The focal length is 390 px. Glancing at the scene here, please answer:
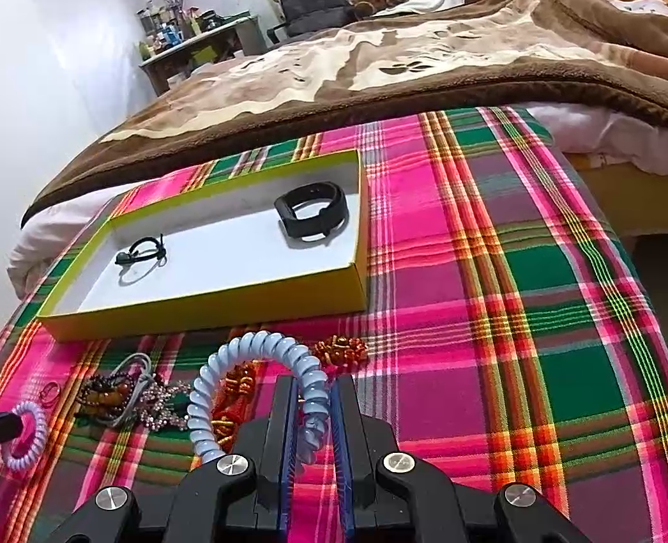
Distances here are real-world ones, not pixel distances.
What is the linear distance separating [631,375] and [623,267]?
0.247ft

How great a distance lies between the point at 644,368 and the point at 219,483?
18.7cm

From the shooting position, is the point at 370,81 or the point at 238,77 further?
the point at 238,77

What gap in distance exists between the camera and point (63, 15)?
1.426 metres

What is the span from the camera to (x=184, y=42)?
6.926 ft

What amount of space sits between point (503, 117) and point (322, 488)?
1.212ft

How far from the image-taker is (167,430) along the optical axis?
0.192 meters

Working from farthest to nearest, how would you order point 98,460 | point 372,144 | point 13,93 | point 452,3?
point 452,3 → point 13,93 → point 372,144 → point 98,460

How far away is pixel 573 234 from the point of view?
217 mm

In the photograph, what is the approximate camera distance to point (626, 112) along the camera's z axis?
1.399 feet

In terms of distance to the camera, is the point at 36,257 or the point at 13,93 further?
the point at 13,93

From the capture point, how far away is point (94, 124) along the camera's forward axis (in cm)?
173.2

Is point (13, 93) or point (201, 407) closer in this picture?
point (201, 407)

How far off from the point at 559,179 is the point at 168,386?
0.311 meters

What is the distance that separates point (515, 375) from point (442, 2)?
2391 mm

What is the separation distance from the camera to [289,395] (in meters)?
0.104

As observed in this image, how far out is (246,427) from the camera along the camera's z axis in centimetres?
9.1

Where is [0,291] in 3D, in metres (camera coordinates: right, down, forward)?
(-1.295, 0.062, 1.127)

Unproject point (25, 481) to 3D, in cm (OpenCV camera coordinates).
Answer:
(-20.8, 14.1, 17.6)

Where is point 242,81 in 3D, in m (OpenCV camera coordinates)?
(-0.289, -0.622, 1.151)

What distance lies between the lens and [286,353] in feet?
0.430

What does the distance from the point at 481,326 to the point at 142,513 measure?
17.4 centimetres

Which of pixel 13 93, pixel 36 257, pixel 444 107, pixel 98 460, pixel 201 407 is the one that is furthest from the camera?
pixel 13 93
